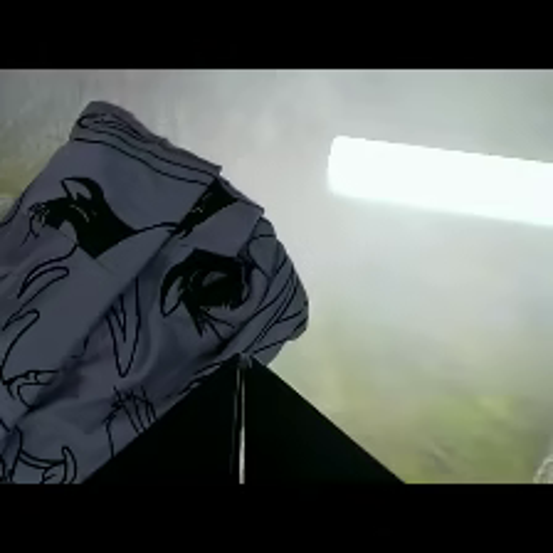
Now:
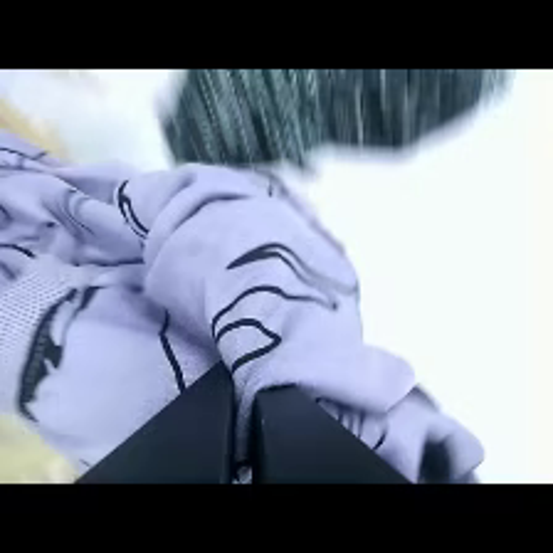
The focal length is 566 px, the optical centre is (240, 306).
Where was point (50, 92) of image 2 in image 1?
out of view
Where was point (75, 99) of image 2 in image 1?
out of view
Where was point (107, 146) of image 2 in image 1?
out of view
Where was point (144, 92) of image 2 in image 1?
out of view
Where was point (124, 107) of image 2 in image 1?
out of view
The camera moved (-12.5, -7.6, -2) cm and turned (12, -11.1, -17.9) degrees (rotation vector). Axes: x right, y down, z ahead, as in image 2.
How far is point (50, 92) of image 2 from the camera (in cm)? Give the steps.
Same point in image 1: out of view, so can't triangulate
Depth by eye ≈ 78.9 cm
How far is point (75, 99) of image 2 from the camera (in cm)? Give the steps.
Same point in image 1: out of view, so can't triangulate
Depth by eye ≈ 76.9 cm
